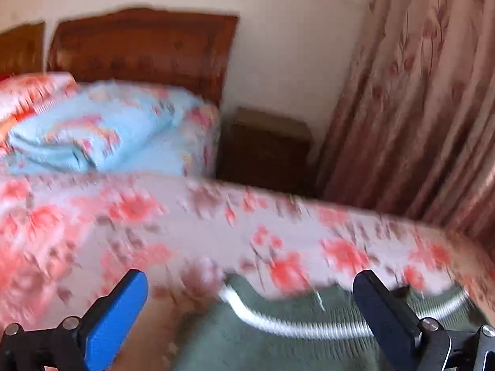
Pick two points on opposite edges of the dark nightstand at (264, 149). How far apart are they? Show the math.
Real span ≈ 49.4 cm
Edges: (222, 141), (307, 158)
Apparent span = √((307 - 222)² + (158 - 141)²) = 87 px
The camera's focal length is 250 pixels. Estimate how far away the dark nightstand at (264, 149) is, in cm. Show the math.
Distance = focal length × real span / apparent span = 250 × 49.4 / 87 = 142.0 cm
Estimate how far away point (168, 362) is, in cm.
16.0
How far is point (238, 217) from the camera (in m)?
0.333
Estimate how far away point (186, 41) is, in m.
1.241
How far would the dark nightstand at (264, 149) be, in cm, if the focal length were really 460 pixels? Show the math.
Distance = focal length × real span / apparent span = 460 × 49.4 / 87 = 261.2 cm
